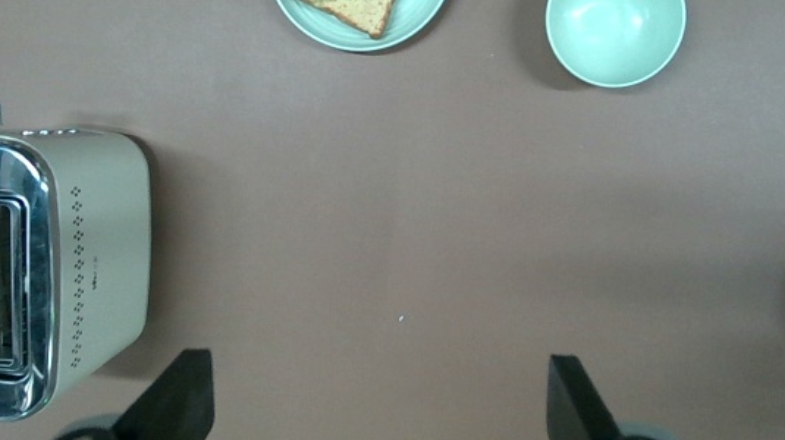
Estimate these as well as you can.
In the wrist image, what vertical offset does the toaster at (46, 207) have from the end effector's pointing axis? Use cm.
Answer: up 0.5 centimeters
Determine if the end effector, advanced 50 centimeters along its pointing direction, would still be short of the toaster at (46, 207).
Answer: no
what sideways move puts the gripper in line with the toaster at (46, 207)? Use cm.
Answer: left 29.8 centimeters
